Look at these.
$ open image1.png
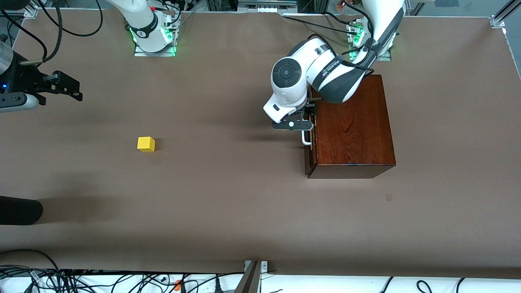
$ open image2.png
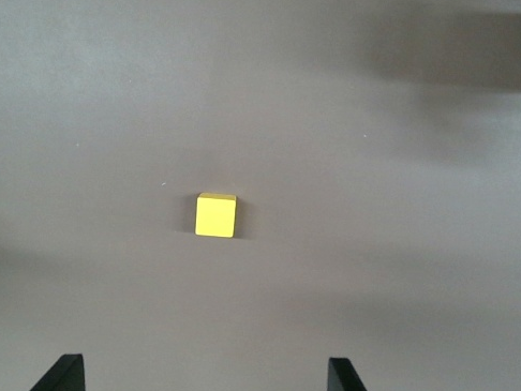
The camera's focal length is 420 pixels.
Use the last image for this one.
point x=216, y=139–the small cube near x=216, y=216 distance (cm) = 11
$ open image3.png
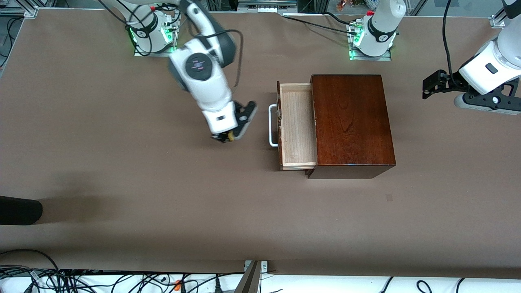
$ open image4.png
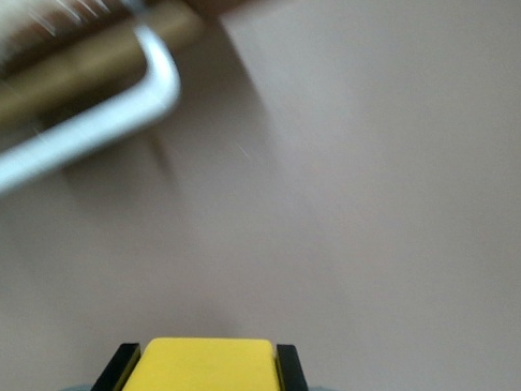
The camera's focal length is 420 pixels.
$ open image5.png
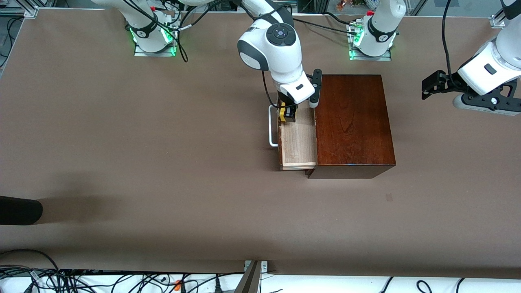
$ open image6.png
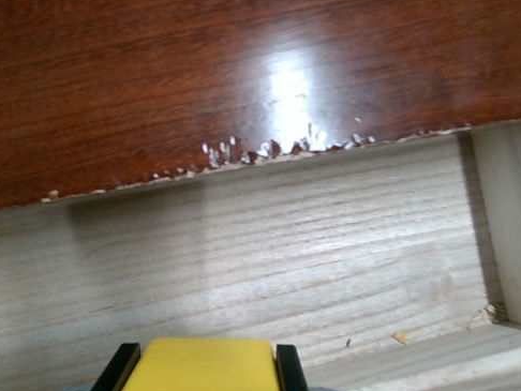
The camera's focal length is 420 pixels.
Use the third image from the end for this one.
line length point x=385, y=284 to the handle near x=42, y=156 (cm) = 28
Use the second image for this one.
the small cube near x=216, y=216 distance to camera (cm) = 54
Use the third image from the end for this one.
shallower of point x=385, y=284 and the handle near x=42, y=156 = handle near x=42, y=156
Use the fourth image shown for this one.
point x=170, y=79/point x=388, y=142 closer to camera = point x=170, y=79
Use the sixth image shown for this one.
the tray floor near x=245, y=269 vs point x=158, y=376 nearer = point x=158, y=376
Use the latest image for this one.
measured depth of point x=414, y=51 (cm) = 16
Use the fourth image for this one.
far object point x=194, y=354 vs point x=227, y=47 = point x=227, y=47
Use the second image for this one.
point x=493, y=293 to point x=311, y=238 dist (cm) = 28
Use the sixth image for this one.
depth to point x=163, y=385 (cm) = 13
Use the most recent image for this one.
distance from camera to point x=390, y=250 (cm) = 24
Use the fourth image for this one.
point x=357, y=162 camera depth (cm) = 35
